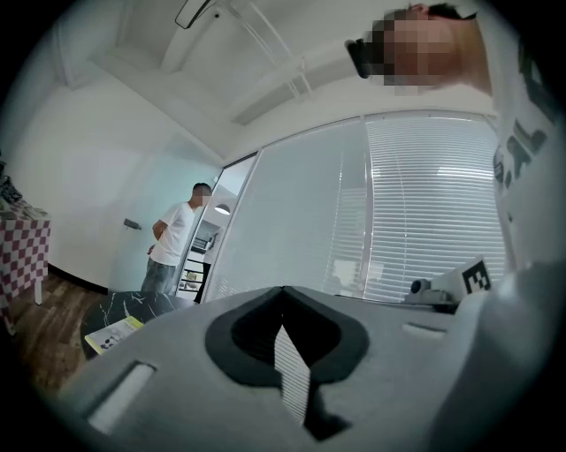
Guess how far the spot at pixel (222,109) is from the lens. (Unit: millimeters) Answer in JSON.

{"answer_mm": 1937}

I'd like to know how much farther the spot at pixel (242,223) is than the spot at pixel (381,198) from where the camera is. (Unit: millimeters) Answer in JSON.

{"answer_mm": 530}

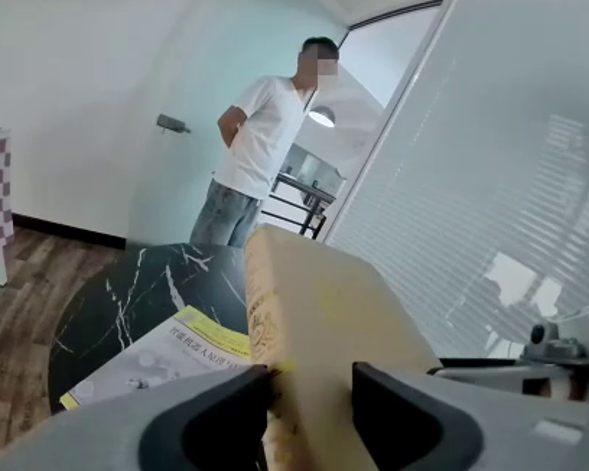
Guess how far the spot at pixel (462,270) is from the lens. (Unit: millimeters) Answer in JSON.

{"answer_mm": 516}

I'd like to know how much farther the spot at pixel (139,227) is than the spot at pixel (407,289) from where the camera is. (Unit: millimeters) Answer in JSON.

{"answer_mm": 794}

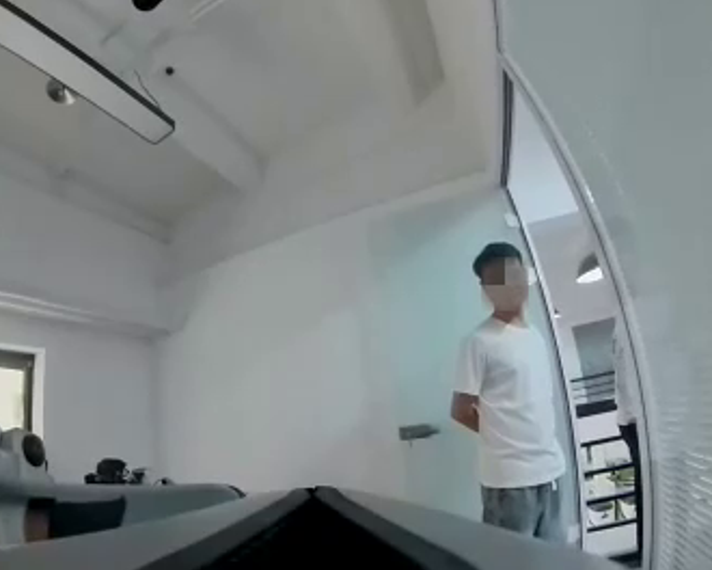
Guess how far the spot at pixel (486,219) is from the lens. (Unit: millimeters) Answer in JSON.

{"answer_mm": 1957}

